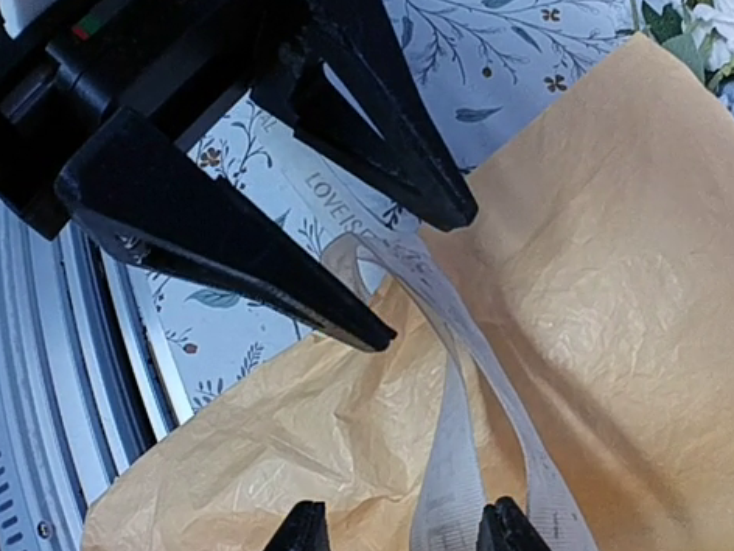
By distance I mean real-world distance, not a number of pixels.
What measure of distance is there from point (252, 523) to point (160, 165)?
0.146 metres

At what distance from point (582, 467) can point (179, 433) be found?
16.8cm

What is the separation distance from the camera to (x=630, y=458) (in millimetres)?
148

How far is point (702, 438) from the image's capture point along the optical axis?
0.462 feet

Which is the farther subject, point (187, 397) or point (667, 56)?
point (187, 397)

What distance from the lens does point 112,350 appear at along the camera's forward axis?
28.5 cm

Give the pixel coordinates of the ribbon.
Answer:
[440, 487]

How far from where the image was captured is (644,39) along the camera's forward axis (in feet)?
0.651

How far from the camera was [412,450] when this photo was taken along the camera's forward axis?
174mm

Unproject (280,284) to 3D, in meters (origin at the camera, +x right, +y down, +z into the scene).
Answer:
(-0.017, 0.002, 0.104)

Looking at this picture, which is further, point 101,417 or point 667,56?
point 101,417

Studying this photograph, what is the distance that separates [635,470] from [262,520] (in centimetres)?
13.2

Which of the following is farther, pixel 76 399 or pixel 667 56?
pixel 76 399

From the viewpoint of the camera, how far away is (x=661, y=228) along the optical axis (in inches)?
5.93

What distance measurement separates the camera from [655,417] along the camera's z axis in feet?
0.475

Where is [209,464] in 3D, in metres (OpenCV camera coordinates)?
(-0.065, 0.078, 0.202)

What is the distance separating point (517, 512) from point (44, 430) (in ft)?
0.975

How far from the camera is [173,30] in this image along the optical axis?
91 millimetres
